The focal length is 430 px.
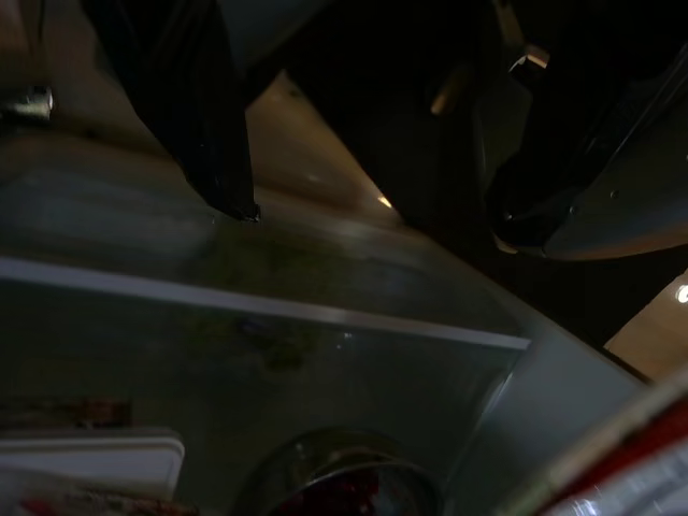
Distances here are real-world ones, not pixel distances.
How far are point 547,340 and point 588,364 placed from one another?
0.045m

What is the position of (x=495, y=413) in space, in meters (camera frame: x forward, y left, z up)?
(0.438, -0.157, -0.154)

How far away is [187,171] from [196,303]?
22.4cm

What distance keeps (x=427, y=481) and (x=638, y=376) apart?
0.628 feet

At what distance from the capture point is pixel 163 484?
27.3 centimetres

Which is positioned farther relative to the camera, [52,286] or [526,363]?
[526,363]

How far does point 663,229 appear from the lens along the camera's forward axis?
0.123 m

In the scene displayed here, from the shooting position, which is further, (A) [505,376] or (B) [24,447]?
(A) [505,376]

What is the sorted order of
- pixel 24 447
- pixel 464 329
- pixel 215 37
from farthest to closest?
pixel 464 329
pixel 24 447
pixel 215 37

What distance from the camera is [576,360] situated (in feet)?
1.238

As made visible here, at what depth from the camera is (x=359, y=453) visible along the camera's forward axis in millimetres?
343

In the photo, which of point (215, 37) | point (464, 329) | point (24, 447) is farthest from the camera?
point (464, 329)

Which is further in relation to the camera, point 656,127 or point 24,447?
point 24,447

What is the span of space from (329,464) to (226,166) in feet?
0.968

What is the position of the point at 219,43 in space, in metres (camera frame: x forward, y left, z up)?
(0.073, 0.022, 0.038)

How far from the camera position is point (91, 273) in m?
0.261

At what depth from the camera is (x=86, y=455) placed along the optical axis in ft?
0.808

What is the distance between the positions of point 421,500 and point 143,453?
0.239 meters

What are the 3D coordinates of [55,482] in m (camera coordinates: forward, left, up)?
(0.239, 0.165, -0.124)

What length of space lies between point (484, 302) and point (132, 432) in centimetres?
36.7

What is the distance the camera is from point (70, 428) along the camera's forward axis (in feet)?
0.810

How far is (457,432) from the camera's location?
17.91 inches

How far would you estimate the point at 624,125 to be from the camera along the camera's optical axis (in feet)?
0.241
